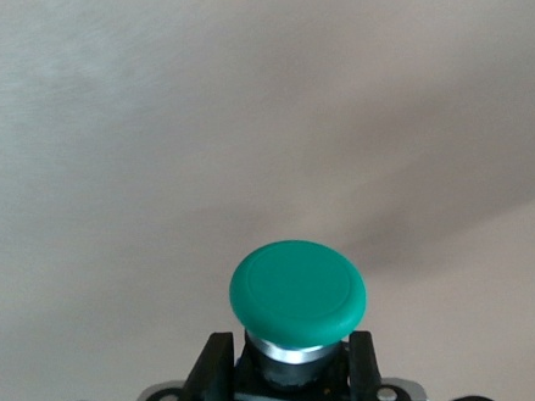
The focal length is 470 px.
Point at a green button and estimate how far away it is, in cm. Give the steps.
Position in the image: (296, 290)
Edge pixels: (229, 294), (364, 294)
Span in pixels = 364 - 229 = 135 px
True span ≈ 3.8 cm
Depth = focal length * true span / span in pixels = 470 * 3.8 / 135 = 13.2 cm
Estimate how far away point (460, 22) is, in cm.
17.3
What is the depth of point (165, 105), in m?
0.20
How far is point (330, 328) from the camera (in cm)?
12.3
